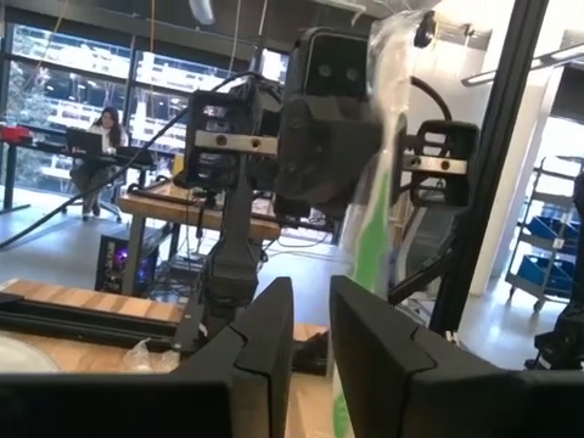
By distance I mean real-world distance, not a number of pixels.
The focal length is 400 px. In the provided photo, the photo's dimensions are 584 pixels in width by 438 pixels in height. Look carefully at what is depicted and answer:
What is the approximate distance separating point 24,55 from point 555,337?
475.4cm

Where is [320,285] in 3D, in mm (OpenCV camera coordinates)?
(244, 576, 3432)

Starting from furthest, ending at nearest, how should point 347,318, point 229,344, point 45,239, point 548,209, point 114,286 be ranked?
point 548,209 > point 45,239 > point 114,286 > point 347,318 > point 229,344

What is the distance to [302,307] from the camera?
9.552 feet

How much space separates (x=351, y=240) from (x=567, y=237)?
14.340 feet

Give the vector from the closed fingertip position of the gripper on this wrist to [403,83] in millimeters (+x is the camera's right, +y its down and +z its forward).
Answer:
(39, -75, 53)

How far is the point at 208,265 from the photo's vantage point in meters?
0.59

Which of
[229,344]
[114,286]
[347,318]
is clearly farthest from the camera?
[114,286]

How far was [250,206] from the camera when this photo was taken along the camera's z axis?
0.60 m

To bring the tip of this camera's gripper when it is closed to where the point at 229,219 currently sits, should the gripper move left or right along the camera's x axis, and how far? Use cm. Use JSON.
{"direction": "left", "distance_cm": 10.1}

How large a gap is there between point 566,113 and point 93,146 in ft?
15.53

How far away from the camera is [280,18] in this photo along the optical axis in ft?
13.29

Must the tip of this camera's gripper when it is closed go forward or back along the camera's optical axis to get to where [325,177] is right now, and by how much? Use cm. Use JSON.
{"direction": "forward", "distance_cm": 10.4}

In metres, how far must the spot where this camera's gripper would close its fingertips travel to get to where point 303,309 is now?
2.83

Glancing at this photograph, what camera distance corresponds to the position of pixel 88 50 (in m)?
3.82

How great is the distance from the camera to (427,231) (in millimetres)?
2348

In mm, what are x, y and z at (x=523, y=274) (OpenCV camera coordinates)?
(2294, 550, 3952)

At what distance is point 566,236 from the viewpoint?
12.237 feet

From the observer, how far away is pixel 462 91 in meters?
4.06

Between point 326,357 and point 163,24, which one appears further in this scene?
point 163,24

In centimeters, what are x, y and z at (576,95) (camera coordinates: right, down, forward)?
(291.5, -126.9, 411.8)

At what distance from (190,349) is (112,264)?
201.3cm

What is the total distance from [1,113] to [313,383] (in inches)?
181.80

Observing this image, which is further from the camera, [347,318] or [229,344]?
[347,318]

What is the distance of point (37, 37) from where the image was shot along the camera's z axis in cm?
376.9

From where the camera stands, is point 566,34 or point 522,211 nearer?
point 566,34

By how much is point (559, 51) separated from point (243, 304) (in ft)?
12.31
